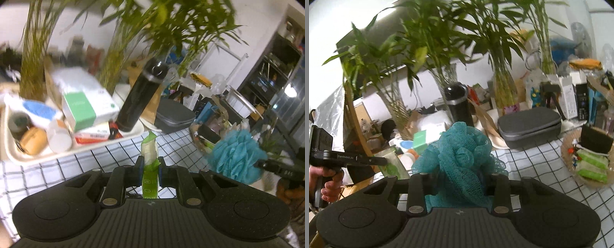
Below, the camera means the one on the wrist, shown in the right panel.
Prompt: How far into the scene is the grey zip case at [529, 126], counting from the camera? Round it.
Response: approx. 0.40 m

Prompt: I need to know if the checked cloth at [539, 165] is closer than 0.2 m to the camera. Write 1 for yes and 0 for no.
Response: 0

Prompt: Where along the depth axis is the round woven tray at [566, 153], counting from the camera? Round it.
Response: approx. 0.33 m

